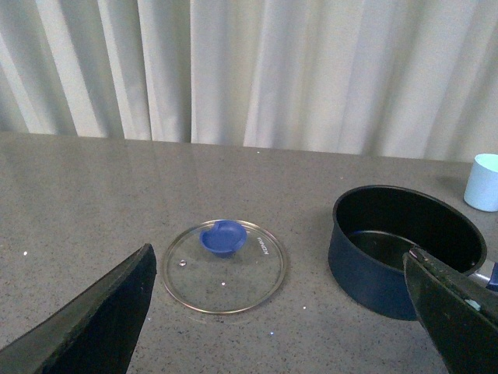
Q: how wide the lid at (223,266) is in cm? Return JSON.
A: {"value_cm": 12}
Q: Distance from the pot at (381,221) to the cup at (481,191) in cm? Return JSON.
A: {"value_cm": 21}
Q: Guess the length of the lid at (223,266). Measure in cm. Return JSON.
A: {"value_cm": 17}
Q: What distance is the lid at (223,266) from the camera at in cm? Return JSON.
A: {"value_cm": 42}
Q: Depth reading at the cup at (481,191) in cm? Return JSON.
A: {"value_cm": 53}
